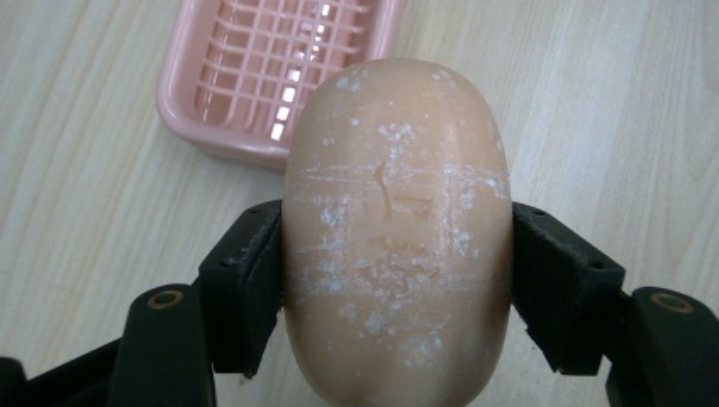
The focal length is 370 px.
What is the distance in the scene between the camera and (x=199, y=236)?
0.169m

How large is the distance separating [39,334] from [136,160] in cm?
9.1

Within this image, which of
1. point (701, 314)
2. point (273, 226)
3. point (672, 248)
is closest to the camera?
point (701, 314)

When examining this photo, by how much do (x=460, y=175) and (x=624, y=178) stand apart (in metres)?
0.133

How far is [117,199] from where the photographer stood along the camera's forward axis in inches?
6.78

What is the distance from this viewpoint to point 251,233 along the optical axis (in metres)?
0.078

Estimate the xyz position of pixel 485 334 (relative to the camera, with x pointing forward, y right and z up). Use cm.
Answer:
(7.9, 2.7, -2.8)

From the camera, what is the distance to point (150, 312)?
6.2cm

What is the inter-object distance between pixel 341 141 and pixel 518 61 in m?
0.134

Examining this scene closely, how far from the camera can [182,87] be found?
145 mm

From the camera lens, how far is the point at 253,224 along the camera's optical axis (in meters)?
0.082

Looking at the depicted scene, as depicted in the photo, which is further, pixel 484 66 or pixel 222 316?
pixel 484 66

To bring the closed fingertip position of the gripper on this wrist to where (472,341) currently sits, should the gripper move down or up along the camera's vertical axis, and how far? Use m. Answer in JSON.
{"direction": "down", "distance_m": 0.021}

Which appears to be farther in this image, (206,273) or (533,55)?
(533,55)

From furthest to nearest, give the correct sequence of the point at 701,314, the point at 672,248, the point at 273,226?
the point at 672,248 → the point at 273,226 → the point at 701,314

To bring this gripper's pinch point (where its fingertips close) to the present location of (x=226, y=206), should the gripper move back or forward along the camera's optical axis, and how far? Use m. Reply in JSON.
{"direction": "forward", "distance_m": 0.056}

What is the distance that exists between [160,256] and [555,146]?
0.188 metres

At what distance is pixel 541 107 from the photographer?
0.557 ft

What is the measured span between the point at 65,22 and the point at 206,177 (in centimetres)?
10.9

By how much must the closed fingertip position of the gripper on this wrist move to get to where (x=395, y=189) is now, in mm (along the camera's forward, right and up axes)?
(-39, -2, 10)

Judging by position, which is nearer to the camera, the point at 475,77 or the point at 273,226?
the point at 273,226

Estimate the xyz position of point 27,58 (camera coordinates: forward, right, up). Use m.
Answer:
(0.181, -0.164, 0.072)

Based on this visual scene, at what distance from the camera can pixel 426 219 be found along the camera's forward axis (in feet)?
0.242

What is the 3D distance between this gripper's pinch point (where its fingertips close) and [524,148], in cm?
9.2

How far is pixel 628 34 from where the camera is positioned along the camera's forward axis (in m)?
0.172

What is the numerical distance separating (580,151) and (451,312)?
13.2 centimetres

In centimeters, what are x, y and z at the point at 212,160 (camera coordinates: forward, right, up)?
(17.2, -6.9, 2.0)
